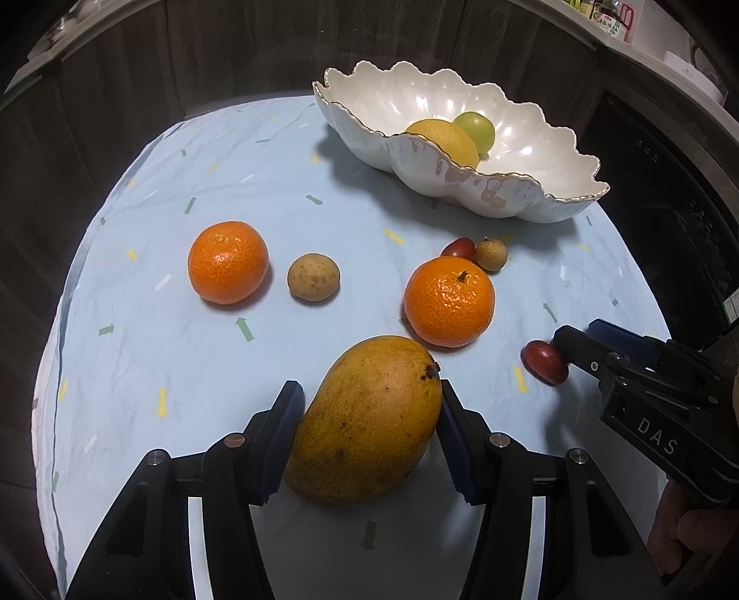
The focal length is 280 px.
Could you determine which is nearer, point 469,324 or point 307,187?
point 469,324

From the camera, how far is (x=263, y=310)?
145 mm

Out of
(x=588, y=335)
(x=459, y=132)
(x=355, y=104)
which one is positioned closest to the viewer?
(x=588, y=335)

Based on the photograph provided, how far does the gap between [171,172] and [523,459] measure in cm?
31.8

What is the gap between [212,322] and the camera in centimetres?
13.7

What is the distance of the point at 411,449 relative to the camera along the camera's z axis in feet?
0.290

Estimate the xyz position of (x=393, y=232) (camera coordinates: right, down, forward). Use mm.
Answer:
(19, -55, 184)

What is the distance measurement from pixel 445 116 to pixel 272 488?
15.16 inches

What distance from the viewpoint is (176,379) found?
11.9 cm

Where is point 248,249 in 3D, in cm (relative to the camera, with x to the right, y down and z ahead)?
(-5.8, -3.2, 13.0)

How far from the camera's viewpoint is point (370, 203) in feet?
0.645

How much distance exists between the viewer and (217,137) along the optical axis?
0.234 meters

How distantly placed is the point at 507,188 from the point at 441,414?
12.6 cm

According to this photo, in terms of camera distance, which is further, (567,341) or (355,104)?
(355,104)

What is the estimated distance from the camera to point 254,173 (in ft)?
0.668

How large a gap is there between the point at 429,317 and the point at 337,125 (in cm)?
14.3

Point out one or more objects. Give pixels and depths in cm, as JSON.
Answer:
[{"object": "yellow-orange mango", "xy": [365, 420], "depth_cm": 8.8}]

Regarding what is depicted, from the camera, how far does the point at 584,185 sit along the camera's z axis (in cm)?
18.1
